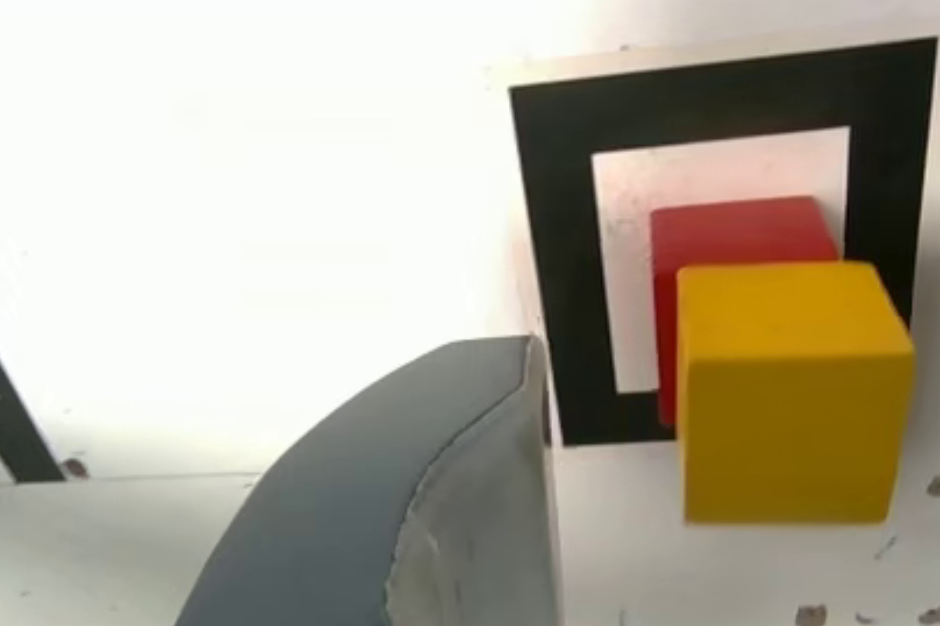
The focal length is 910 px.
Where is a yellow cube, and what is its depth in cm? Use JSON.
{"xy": [796, 352], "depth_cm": 16.2}
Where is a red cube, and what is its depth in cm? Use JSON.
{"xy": [750, 231], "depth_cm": 21.2}
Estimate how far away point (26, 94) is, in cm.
22.9
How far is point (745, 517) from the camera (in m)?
0.182
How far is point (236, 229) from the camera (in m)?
0.245
